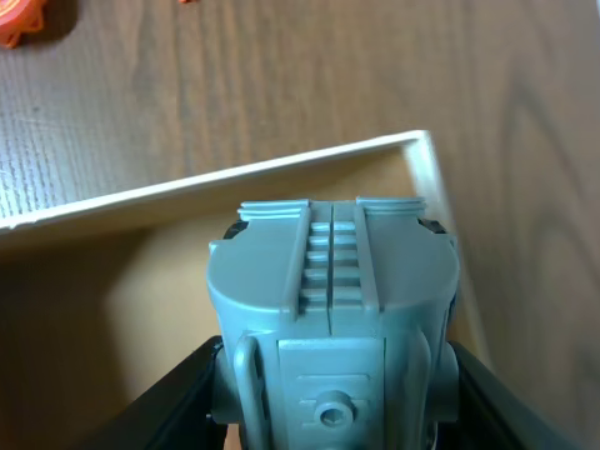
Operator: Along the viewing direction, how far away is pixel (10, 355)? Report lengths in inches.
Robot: 7.9 in.
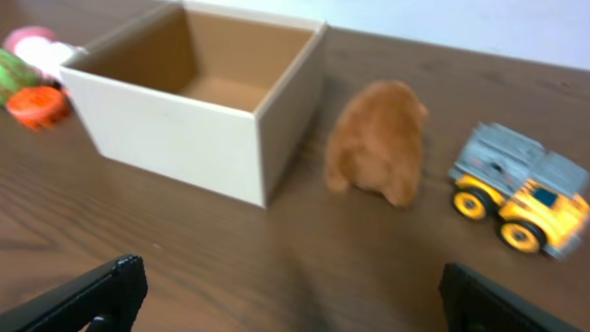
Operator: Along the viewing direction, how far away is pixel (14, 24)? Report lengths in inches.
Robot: 21.9 in.
